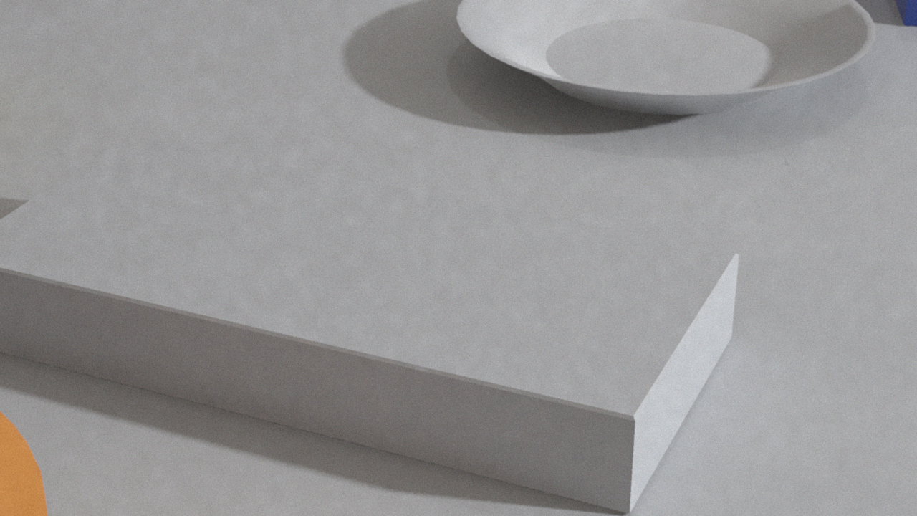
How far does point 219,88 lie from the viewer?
0.666 meters

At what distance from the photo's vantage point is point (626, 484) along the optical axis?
0.412 meters

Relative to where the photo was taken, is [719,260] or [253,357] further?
[719,260]

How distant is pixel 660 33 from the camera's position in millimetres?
712

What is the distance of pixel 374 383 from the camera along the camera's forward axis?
431 millimetres

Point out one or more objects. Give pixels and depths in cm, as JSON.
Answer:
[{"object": "plate", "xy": [670, 47], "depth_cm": 69.6}]

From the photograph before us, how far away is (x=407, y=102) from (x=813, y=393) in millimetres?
243

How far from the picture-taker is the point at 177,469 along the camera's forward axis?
433mm

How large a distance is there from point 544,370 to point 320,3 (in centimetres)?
37.5

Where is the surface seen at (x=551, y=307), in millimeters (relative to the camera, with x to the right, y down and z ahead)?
(25, 13, 450)

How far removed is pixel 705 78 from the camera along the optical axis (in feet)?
2.184

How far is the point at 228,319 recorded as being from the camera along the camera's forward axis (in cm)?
44.4

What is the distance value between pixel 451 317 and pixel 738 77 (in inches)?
10.45

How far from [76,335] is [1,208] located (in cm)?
11.9

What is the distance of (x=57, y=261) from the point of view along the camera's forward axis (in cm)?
47.2

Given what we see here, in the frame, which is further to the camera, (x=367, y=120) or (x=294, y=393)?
(x=367, y=120)

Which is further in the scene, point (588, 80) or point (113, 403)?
point (588, 80)

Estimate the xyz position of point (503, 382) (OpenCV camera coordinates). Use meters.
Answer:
(0.011, 0.031, 0.416)
